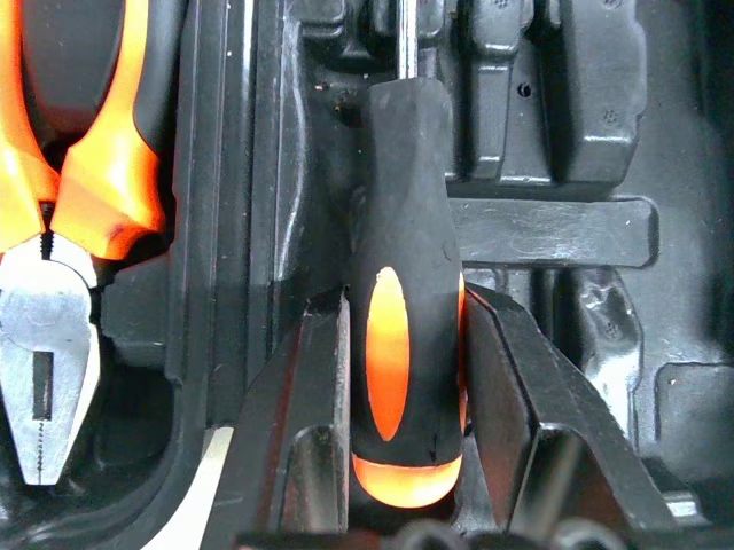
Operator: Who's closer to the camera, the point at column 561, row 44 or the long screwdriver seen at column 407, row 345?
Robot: the long screwdriver seen at column 407, row 345
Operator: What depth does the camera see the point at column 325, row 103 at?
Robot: 4.2 inches
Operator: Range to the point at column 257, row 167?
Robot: 3.6 inches
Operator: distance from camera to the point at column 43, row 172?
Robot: 3.8 inches
